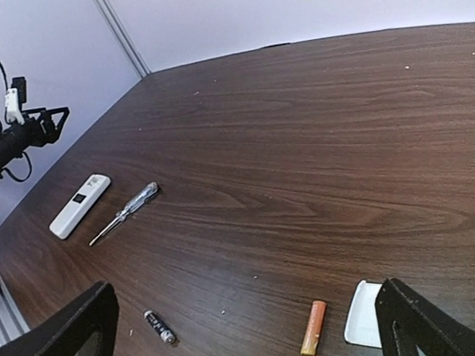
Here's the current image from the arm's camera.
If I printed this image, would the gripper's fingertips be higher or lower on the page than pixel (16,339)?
In the image, the gripper's fingertips appear higher than pixel (16,339).
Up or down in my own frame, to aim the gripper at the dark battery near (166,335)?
For pointing at the dark battery near (166,335), the required vertical shift in the tool frame is down.
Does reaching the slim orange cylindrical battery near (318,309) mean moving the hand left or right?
It's right for the slim orange cylindrical battery near (318,309).
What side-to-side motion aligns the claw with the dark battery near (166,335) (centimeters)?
From here, 6.8 centimeters left.
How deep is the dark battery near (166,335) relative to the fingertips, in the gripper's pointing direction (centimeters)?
7.6 centimeters from the fingertips.
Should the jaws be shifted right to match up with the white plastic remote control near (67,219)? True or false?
False
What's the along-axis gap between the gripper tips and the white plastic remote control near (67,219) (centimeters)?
27.4 centimeters ahead.
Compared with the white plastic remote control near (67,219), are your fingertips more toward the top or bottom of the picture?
The fingertips are nearer the bottom of the picture than the white plastic remote control near (67,219).
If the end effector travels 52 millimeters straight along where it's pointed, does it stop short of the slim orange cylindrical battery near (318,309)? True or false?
True
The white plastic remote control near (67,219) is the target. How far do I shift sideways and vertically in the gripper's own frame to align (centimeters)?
To center the white plastic remote control near (67,219) on the tool axis, the gripper moves 28.0 centimeters left and 20.1 centimeters down.
